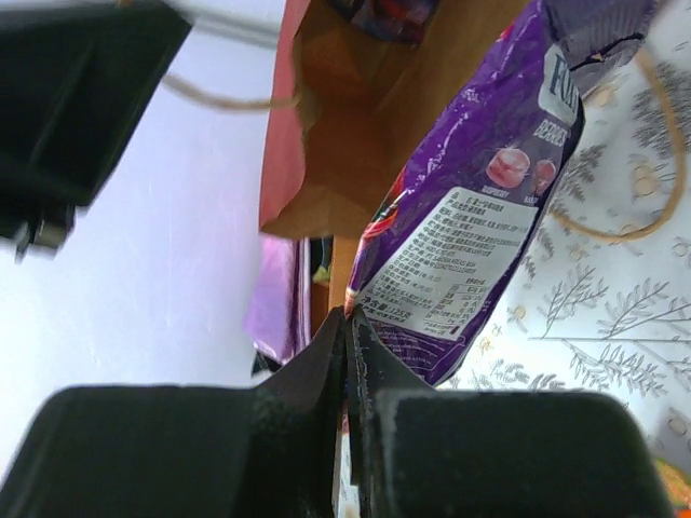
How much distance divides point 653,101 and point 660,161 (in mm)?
31

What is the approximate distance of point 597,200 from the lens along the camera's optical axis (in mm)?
237

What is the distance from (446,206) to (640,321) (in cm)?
15.0

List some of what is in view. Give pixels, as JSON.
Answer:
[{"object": "bag", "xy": [356, 119]}]

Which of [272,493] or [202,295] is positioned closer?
[272,493]

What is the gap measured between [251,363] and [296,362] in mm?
668

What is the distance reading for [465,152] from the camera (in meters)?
0.127

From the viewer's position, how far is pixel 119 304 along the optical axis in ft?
2.108

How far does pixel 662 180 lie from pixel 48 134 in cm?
26.8

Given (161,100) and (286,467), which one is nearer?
(286,467)

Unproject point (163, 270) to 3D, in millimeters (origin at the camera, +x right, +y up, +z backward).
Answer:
(-294, -10, -667)

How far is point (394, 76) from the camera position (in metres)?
0.447

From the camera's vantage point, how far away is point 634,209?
0.715 ft

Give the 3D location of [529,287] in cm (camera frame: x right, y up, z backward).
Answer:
(11.9, -1.6, -27.9)

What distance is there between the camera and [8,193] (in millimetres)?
150

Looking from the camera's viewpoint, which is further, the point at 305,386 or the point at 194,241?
the point at 194,241

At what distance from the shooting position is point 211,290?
69.7cm

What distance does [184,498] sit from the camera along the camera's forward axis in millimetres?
29
